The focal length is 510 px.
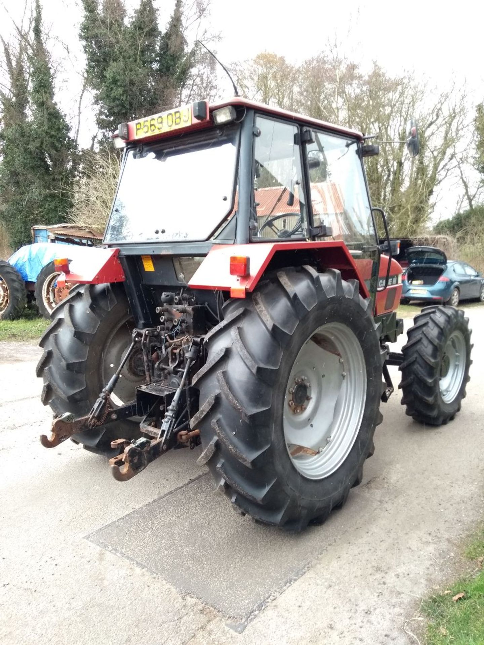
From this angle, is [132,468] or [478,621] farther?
[132,468]

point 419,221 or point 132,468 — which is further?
point 419,221

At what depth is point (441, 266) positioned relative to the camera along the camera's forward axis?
42.0ft

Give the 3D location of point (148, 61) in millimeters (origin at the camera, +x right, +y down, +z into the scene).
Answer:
(-3260, -9089, 17766)

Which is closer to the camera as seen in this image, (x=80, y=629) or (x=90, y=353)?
(x=80, y=629)

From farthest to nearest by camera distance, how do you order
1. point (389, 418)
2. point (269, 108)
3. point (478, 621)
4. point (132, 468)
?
point (389, 418), point (269, 108), point (132, 468), point (478, 621)

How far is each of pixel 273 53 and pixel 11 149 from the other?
31.1 ft

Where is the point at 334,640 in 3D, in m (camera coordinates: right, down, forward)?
(0.37, 1.29, 2.06)

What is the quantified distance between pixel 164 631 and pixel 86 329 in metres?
1.84

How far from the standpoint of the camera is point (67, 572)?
251cm

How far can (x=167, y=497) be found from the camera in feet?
10.5

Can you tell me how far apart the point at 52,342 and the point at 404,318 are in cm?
928

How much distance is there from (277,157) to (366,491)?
2.18m

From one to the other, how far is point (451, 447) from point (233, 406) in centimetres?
241

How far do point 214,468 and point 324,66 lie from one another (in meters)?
17.0

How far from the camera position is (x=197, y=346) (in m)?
2.90

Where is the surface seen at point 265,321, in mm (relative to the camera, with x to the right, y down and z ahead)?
(115, -6, 2469)

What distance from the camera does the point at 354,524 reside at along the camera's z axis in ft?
9.54

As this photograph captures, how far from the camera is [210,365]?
8.04 feet

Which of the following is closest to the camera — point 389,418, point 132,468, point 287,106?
point 132,468

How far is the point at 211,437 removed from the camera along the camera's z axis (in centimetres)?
243

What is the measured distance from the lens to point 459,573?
8.04 ft

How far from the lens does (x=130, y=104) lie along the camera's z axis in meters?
17.5
